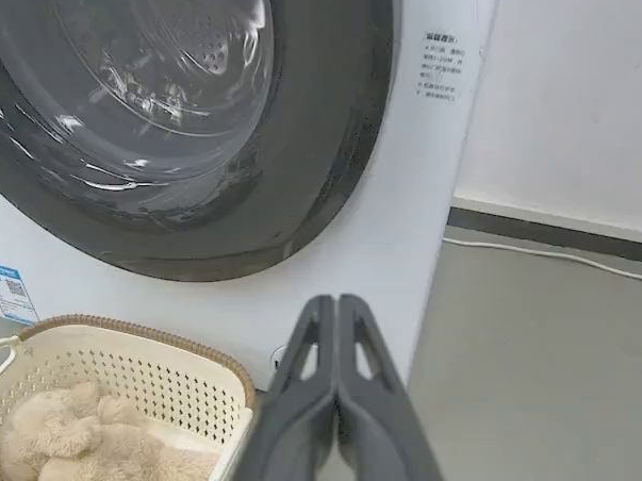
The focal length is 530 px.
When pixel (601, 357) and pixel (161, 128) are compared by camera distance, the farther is pixel (601, 357).
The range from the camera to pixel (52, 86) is 21.4 inches.
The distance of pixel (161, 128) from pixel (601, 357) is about 28.1 inches.
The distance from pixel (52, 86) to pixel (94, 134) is 2.4 inches.
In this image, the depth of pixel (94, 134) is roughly 22.0 inches.
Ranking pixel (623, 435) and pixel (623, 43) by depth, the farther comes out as pixel (623, 43).
